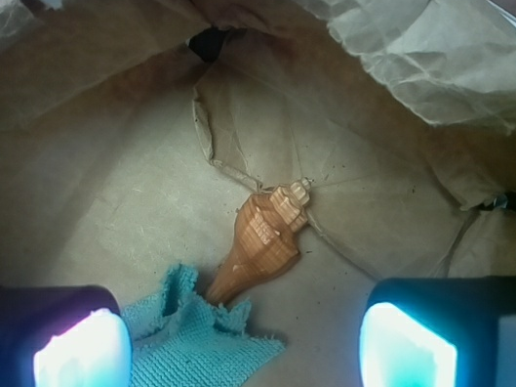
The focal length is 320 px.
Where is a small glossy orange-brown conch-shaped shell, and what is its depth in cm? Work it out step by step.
Location: (267, 240)
Edges: (234, 233), (296, 258)
Span in pixels = √((296 − 234)² + (258 − 233)²) = 67 px
Physical span ≈ 2.9 cm
Distance from the camera = focal length × physical span ÷ span in pixels = 320 × 2.9 ÷ 67 = 13.9 cm
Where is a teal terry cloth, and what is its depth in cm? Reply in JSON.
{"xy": [186, 358], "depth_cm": 13.9}
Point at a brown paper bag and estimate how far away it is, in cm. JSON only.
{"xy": [114, 160], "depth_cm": 16.0}
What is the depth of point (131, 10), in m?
0.091
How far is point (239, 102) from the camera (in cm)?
16.0
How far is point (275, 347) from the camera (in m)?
0.144
